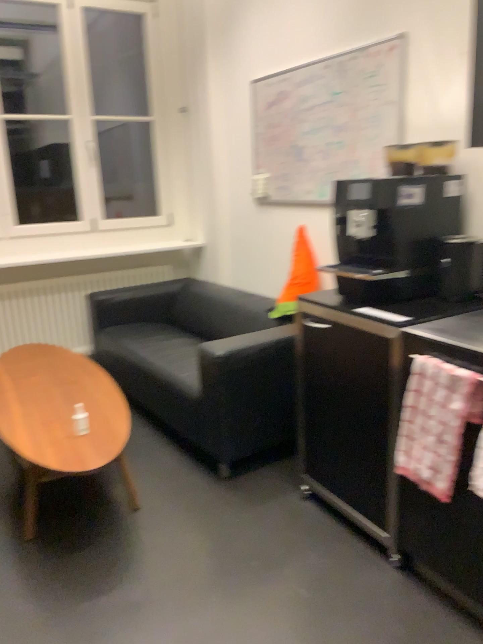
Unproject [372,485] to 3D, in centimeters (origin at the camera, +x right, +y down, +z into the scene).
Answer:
(48, 62, 196)

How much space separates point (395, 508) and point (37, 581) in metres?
1.28

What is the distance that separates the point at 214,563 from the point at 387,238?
4.45 feet

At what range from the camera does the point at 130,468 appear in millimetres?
2643

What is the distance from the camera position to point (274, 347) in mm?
2301

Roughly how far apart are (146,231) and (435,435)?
10.2ft

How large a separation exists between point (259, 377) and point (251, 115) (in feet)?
5.62

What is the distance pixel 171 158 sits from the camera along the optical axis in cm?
409

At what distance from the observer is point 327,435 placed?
7.08 feet

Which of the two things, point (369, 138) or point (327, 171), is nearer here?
point (369, 138)

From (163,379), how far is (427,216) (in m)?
1.40

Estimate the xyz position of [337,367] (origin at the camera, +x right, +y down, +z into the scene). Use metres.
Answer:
(0.37, 0.20, 2.07)

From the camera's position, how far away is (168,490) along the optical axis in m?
2.46

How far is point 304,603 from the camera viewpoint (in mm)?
1769

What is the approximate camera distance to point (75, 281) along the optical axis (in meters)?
3.86

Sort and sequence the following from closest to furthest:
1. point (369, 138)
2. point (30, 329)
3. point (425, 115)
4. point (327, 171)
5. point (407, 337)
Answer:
point (407, 337) → point (425, 115) → point (369, 138) → point (327, 171) → point (30, 329)

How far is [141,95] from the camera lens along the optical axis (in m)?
4.07

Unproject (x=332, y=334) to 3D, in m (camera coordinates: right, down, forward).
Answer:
(0.35, 0.08, 2.06)

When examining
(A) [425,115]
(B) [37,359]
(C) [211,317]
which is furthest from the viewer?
(C) [211,317]

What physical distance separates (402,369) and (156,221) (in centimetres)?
295

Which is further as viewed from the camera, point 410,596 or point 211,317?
point 211,317

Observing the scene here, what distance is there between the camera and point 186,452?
279 cm

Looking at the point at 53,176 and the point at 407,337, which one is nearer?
the point at 407,337
